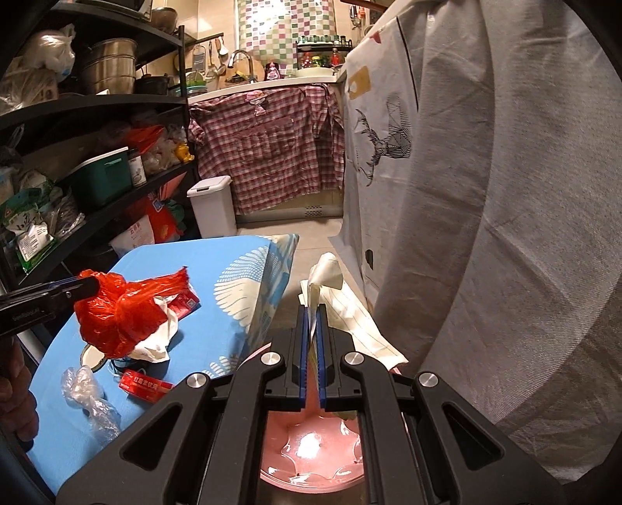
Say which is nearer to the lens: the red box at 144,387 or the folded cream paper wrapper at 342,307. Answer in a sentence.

The red box at 144,387 and the folded cream paper wrapper at 342,307 differ in depth, and the closer of them is the folded cream paper wrapper.

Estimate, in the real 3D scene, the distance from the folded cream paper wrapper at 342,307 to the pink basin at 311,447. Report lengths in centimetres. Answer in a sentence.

The Euclidean distance from the folded cream paper wrapper at 342,307 to the pink basin at 311,447 measures 42.9 cm.

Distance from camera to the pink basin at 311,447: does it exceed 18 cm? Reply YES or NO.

YES.

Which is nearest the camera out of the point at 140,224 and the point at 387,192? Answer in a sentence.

Looking at the point at 140,224 and the point at 387,192, the camera sits closer to the point at 387,192.

